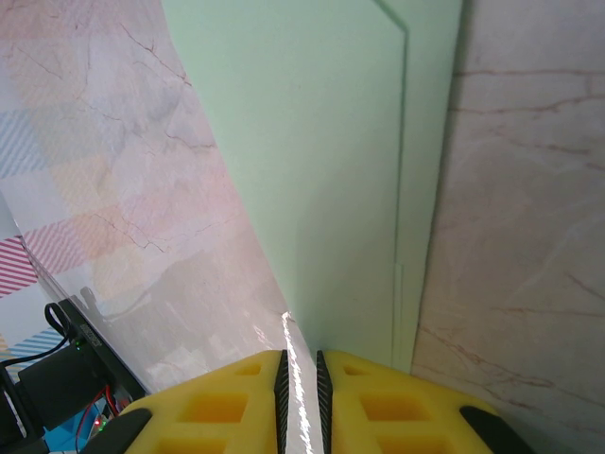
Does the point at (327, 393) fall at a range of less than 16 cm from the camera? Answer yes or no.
Yes
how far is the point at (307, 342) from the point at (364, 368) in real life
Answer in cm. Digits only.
2.2
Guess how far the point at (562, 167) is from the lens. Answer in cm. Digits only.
4.3
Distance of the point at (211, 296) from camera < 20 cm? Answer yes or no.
Yes
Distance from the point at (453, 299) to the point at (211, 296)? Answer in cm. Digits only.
9.0
